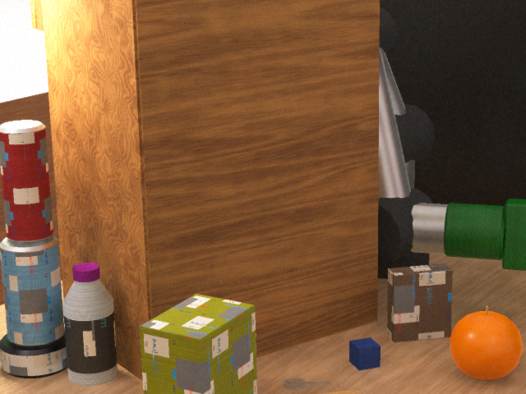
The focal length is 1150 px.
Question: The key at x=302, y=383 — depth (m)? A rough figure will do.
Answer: 1.3

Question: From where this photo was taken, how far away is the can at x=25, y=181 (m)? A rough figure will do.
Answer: 1.3

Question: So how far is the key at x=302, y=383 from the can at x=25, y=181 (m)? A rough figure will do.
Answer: 0.4

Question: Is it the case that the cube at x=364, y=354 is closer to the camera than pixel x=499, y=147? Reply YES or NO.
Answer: YES

